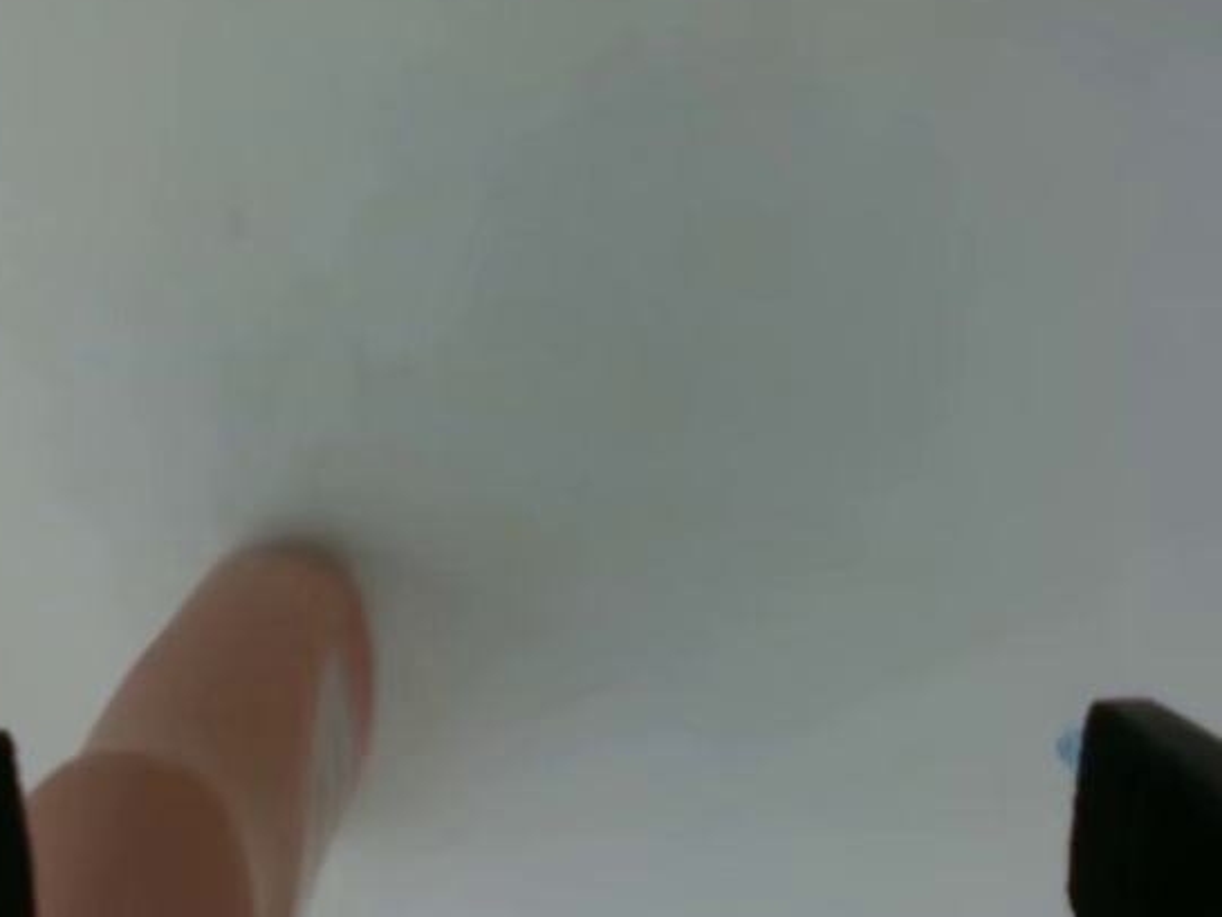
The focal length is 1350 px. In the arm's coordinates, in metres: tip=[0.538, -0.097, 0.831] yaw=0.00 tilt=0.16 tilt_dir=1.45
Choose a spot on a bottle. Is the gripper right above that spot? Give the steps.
Bottle: pixel (182, 835)
Where the gripper would land: (517, 487)
Offset right in the image ≈ -0.039 m
Offset up in the image ≈ -0.018 m
Image right, in the arm's axes = (cos(yaw), sin(yaw)) = (cos(0.00), sin(0.00)) = (1.000, 0.000)
Image up, in the arm's axes = (-sin(yaw), cos(yaw)) = (0.000, 1.000)
Move = offset right × image right + offset up × image up = -0.039 × (1.000, 0.000) + (-0.018) × (0.000, 1.000) = (-0.039, -0.018) m
New position = tip + move = (0.538, -0.097) + (-0.039, -0.018) = (0.499, -0.115) m
Length of the move = √((-0.039)² + (-0.018)²) = 0.043 m
Lined up (within 0.02 m)? 0.043 ≥ 0.02, so no
